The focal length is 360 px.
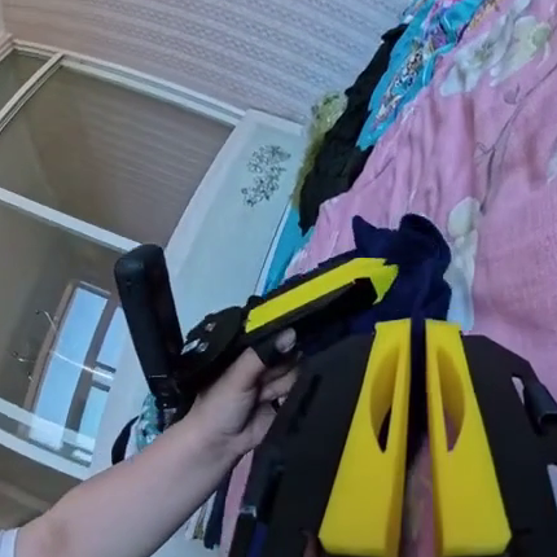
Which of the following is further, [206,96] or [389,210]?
[206,96]

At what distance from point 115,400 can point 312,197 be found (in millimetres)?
1097

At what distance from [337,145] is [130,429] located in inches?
39.16

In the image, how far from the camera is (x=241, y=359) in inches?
9.59

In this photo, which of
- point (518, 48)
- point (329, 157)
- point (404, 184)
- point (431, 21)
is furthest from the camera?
point (329, 157)

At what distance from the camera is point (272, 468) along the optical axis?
73 millimetres

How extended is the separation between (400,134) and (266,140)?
5.445 ft

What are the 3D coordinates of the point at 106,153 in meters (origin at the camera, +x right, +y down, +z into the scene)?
(-1.024, -0.709, 2.035)

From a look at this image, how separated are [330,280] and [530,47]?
22.4 centimetres

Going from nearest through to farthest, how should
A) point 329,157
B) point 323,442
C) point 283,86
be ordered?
1. point 323,442
2. point 329,157
3. point 283,86

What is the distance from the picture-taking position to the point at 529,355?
121 millimetres

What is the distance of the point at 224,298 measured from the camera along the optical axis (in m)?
1.632

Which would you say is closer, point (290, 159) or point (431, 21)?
point (431, 21)

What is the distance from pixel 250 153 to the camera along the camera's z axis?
6.392 ft

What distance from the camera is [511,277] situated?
0.150m

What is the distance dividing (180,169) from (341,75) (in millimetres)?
981

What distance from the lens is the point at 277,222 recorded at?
1799 mm

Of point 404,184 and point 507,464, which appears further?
point 404,184

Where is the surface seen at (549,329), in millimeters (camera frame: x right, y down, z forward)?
(106, 19, 115)

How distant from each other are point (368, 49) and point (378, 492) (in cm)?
190.7

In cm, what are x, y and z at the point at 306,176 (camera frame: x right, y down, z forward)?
(8.1, -34.2, 123.0)

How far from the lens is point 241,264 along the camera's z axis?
66.83 inches

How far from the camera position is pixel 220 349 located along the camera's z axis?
0.796 ft
